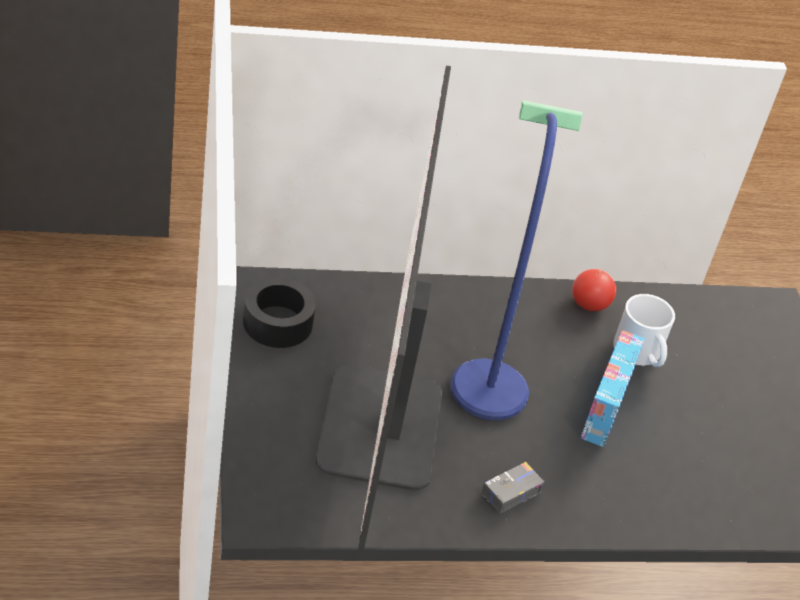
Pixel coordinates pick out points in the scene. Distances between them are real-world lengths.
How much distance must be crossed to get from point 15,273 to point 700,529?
1915 mm

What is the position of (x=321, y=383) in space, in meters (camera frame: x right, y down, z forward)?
(-0.121, 0.128, 2.203)

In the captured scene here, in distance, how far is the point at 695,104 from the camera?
2.667m

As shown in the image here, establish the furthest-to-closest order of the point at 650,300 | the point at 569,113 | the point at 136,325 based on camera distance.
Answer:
the point at 136,325 > the point at 650,300 > the point at 569,113

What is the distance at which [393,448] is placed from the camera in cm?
211.5

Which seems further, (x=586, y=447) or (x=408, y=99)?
(x=408, y=99)

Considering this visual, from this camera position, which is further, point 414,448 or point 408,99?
point 408,99

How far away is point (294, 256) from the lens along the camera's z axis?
283.3 centimetres

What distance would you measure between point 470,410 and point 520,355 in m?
0.167

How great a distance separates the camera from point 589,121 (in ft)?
8.762

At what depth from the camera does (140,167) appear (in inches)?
133.92

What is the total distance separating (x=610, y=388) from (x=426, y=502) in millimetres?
332

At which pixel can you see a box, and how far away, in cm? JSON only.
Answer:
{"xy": [612, 388], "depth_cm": 215.3}

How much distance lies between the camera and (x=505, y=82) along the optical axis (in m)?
2.590

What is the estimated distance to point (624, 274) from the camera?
9.703ft

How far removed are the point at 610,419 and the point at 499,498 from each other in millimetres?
224

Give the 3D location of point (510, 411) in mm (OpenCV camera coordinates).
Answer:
(169, 171, 2195)

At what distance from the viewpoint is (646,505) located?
83.42 inches
